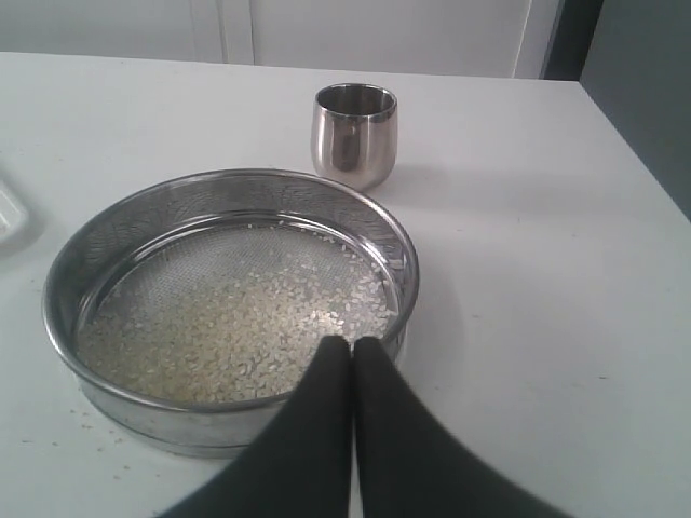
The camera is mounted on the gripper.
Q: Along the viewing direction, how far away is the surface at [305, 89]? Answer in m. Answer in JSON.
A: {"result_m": 0.643}
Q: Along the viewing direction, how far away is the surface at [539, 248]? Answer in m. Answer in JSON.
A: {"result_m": 0.409}
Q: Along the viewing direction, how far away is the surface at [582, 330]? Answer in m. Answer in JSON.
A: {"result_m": 0.342}
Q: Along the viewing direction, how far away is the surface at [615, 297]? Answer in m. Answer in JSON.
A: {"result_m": 0.369}
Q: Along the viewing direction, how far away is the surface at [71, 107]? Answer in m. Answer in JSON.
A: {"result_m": 0.572}
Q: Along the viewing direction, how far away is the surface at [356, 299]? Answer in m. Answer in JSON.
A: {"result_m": 0.355}
